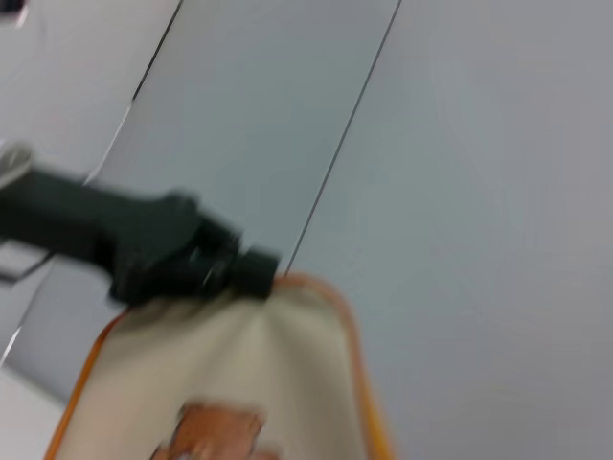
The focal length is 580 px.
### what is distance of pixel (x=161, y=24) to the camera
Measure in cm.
Maybe 96.6 cm.

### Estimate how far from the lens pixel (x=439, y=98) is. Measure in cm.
Estimated at 66.9 cm.

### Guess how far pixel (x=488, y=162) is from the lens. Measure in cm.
Somewhere near 61.6 cm.

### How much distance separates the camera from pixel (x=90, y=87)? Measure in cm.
That's 89.8 cm.

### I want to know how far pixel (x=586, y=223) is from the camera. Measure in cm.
About 55.4 cm.

